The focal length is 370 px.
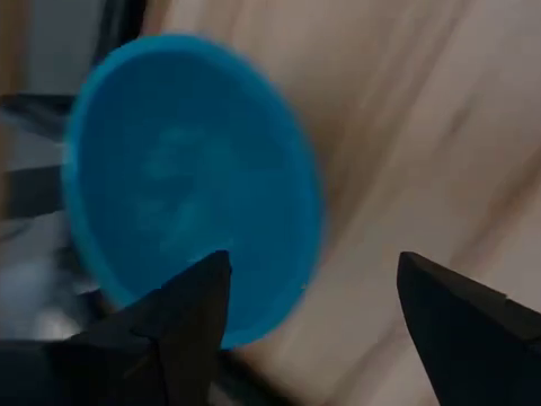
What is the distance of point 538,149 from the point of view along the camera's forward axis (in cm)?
16.0

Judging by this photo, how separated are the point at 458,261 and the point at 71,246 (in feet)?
1.013

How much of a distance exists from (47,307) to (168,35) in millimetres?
325

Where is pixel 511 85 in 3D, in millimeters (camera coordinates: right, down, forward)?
(110, -54, 160)

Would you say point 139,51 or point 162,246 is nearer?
point 139,51

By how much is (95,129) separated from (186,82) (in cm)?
6.4

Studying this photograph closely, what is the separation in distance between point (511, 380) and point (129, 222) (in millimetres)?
218

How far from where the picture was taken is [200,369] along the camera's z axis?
78 mm

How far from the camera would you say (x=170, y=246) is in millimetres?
237

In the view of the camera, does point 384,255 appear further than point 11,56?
No

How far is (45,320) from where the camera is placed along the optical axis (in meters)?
0.384

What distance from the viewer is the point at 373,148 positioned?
19.6 cm

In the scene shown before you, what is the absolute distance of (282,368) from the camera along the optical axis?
0.259 meters

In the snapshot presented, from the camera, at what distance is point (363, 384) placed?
0.751 ft

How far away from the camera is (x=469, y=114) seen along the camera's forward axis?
0.171 meters

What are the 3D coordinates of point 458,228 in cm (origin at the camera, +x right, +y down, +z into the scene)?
(9.8, 1.3, 18.4)

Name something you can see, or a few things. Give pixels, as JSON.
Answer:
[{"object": "blue bowl", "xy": [192, 179]}]

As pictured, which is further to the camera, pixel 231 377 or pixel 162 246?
pixel 231 377
